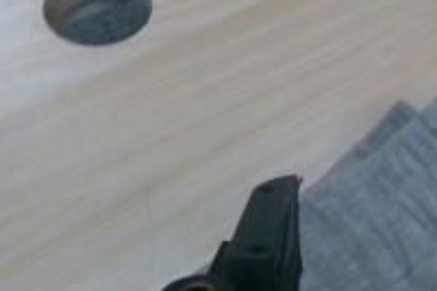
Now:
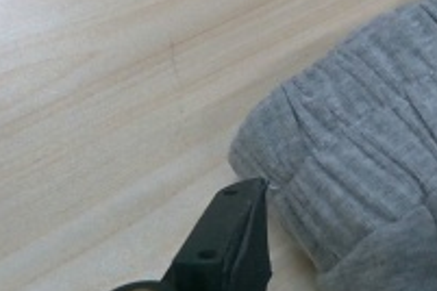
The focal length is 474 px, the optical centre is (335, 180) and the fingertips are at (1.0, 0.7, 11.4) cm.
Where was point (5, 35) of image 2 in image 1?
[8, 183]
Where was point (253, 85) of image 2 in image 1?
[217, 220]
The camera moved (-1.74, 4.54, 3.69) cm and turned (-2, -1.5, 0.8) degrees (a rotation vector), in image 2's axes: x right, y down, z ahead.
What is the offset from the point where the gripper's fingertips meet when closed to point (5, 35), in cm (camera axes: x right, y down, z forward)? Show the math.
In image 1: (8, 183)
Lens distortion: small
Without the rotation = (8, 183) rotated by (2, 1.5, -0.8) degrees = (26, 171)
Shift in y = 171 - 35 = 136 px
Pixels from centre = 171 - 180 = -9 px
Depth = (focal length * move down - pixels from centre * move ahead) / shift = (474 * 4.54 - (-9) * 3.69) / 136 = (2151.96 - (-33.21)) / 136 = 2185.17 / 136 = 16.1 cm
Right of the camera ≈ -11.4 cm
Down from the camera ≈ -5.0 cm
From the fingertips = (right, down, depth) - fingertips = (-11.4, -5.0, 16.1) - (1.0, 0.7, 11.4) = (-12.4, -5.7, 4.7) cm
Between the fingers? no
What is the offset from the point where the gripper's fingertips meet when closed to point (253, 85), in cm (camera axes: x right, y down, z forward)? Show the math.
In image 1: (217, 220)
Lens distortion: small
Without the rotation = (217, 220) rotated by (2, 1.5, -0.8) degrees = (231, 205)
Shift in y = 205 - 85 = 120 px
Pixels from centre = 205 - 180 = 25 px
Depth = (focal length * move down - pixels from centre * move ahead) / shift = (474 * 4.54 - 25 * 3.69) / 120 = (2151.96 - 92.25) / 120 = 2059.71 / 120 = 17.2 cm
Right of the camera = (x - centre x) * depth / focal length = (253 - 335) * 17.2 / 474 = -3.0 cm
Down from the camera = (y - centre y) * depth / focal length = (85 - 180) * 17.2 / 474 = -3.4 cm
From the fingertips = (right, down, depth) - fingertips = (-3.0, -3.4, 17.2) - (1.0, 0.7, 11.4) = (-4.0, -4.1, 5.8) cm
Between the fingers? no
